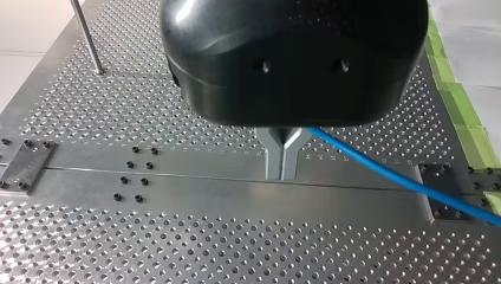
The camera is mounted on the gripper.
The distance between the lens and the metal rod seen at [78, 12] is 60.5 cm.
